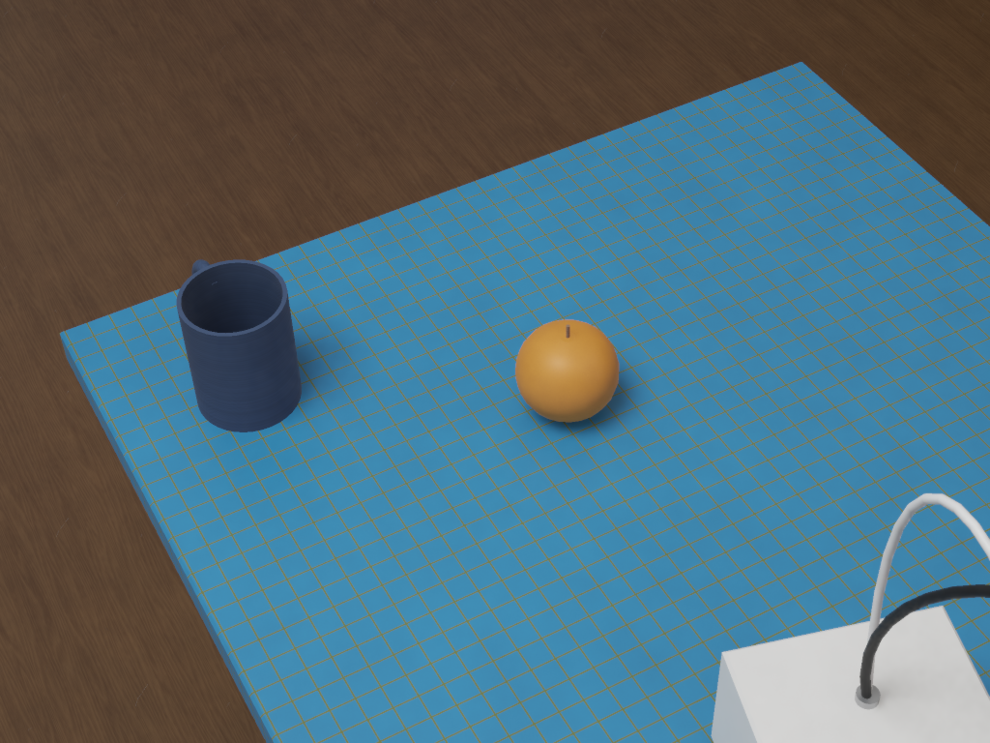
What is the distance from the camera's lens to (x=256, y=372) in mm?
1115

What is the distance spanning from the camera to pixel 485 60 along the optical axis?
8.392 ft

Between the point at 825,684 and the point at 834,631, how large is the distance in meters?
0.035

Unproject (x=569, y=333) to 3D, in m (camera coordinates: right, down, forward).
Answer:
(0.049, -0.025, 1.120)

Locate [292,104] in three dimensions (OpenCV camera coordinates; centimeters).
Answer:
(-29.4, -38.8, 249.5)

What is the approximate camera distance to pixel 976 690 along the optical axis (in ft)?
2.945

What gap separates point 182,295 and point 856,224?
19.91 inches

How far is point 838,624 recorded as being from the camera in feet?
3.391

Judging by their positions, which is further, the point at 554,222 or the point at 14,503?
the point at 14,503

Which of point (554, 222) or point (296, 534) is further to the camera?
point (554, 222)

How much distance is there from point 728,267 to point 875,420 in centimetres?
17.4

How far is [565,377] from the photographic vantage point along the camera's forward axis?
110.7 centimetres

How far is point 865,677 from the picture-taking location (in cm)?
87.2

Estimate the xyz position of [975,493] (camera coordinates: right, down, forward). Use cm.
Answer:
(30.9, 7.8, 110.1)

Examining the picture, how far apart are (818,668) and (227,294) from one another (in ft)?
1.559

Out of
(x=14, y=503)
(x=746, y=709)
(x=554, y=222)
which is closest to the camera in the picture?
(x=746, y=709)

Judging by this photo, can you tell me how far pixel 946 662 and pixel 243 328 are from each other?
1.718 ft

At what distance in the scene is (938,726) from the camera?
2.898ft

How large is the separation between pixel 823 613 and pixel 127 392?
491 millimetres

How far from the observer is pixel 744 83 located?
1.406 metres

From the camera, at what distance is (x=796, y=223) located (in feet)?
4.216

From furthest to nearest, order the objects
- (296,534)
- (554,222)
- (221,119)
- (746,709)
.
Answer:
(221,119) → (554,222) → (296,534) → (746,709)
